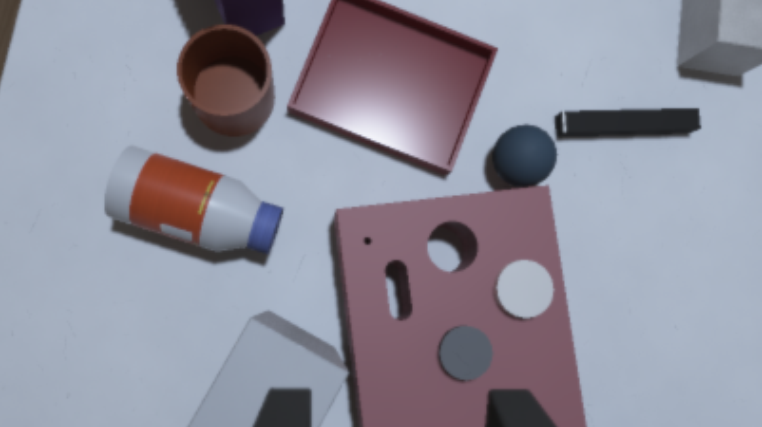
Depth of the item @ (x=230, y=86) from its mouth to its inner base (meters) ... 0.041
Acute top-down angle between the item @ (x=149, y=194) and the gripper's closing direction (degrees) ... 17
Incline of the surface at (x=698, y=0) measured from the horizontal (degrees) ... 90
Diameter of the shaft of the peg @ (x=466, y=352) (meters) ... 0.031
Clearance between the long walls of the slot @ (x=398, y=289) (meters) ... 0.013
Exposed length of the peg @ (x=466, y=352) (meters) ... 0.007
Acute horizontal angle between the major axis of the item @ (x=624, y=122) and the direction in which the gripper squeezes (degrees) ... 3
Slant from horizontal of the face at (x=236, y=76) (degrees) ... 0
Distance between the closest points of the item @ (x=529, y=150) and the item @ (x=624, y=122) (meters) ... 0.016
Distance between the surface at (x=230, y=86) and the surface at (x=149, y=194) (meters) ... 0.094
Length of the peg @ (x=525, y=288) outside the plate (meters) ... 0.007
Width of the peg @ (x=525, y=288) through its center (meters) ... 0.034
